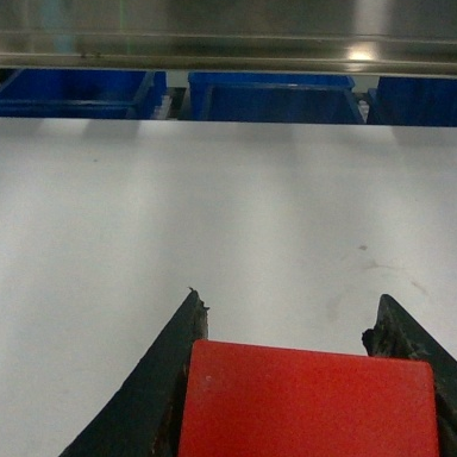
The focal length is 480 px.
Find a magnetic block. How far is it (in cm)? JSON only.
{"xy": [277, 412], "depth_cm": 6.5}
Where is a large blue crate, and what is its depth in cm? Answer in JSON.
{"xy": [415, 111], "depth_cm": 80.1}
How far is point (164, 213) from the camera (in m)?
0.417
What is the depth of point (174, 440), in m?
0.074
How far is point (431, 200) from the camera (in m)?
0.437
